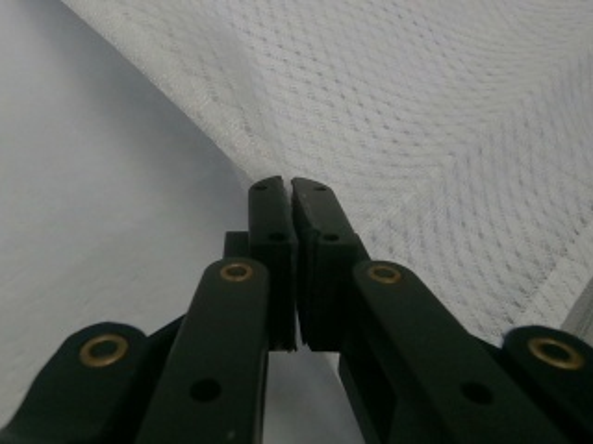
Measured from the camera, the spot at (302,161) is 13.8 cm away.
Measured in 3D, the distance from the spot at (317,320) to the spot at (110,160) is 9.0 cm.
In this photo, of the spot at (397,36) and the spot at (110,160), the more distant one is the spot at (397,36).
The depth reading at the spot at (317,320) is 8.4 cm.
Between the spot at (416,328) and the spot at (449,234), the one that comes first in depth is the spot at (416,328).
